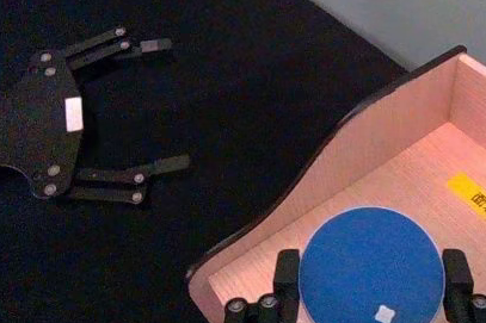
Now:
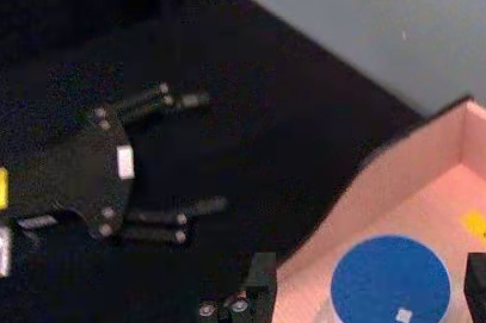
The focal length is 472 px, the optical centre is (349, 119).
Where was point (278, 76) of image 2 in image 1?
[253, 26]
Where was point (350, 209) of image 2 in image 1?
[326, 170]
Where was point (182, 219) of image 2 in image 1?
[139, 178]
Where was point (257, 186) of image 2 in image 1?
[227, 143]
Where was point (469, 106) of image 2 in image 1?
[462, 59]
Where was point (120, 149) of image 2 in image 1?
[67, 100]
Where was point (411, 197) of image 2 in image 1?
[393, 157]
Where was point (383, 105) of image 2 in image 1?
[365, 59]
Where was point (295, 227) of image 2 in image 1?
[268, 186]
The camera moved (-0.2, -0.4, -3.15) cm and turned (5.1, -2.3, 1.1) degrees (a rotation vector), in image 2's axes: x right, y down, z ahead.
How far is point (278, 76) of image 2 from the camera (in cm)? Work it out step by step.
Same point in image 1: (253, 26)
Lens distortion: small
Corrected for the turn = (253, 26) rotated by (-5.1, 2.3, -1.1) degrees = (272, 71)
Parallax in x = 272 − 278 = -6 px, too small to triangulate
Estimated depth ≈ 57.2 cm
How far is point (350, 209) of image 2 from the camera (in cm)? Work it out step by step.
Same point in image 1: (326, 170)
Lens distortion: small
Corrected for the turn = (326, 170) rotated by (-5.1, 2.3, -1.1) degrees = (346, 213)
Parallax in x = 346 − 350 = -4 px, too small to triangulate
Estimated depth ≈ 27.6 cm
